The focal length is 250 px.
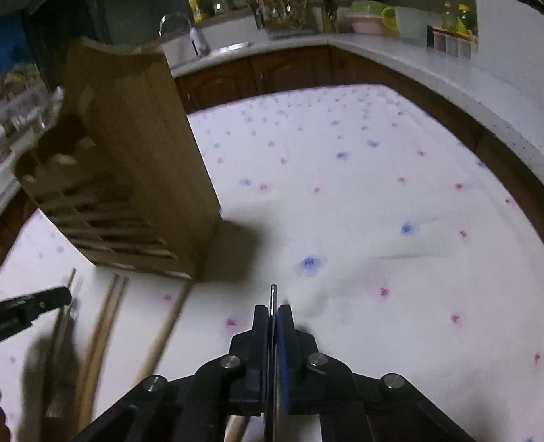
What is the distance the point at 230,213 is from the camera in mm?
204

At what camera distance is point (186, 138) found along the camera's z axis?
0.14 meters

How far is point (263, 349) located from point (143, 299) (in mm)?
124

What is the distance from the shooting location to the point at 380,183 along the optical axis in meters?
0.19

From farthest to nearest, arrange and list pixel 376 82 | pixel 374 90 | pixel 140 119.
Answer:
1. pixel 376 82
2. pixel 374 90
3. pixel 140 119

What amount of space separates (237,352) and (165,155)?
0.352 ft

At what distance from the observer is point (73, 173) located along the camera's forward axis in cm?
10.3

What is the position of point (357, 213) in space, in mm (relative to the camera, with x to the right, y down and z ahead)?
(62, -6, 174)

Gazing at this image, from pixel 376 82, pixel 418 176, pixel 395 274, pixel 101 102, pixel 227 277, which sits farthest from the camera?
pixel 376 82

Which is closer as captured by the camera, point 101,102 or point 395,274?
point 101,102

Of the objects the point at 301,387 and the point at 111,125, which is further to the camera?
the point at 111,125

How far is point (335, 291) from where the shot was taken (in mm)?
136

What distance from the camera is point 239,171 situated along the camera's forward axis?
24.8cm

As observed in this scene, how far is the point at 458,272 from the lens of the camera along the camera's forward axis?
0.12m

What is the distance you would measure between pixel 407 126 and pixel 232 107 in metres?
0.29

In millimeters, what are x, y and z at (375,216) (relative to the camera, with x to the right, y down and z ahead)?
(75, -5, 169)

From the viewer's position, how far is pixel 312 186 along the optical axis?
0.679 feet

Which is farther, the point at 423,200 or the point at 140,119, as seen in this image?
the point at 423,200

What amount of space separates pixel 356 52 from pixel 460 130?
492mm

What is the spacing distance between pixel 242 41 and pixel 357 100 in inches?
51.93

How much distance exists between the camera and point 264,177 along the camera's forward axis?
230mm

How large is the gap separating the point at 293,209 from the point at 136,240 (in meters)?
0.12

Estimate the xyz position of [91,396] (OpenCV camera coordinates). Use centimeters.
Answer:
(-12.9, 11.9, 10.6)
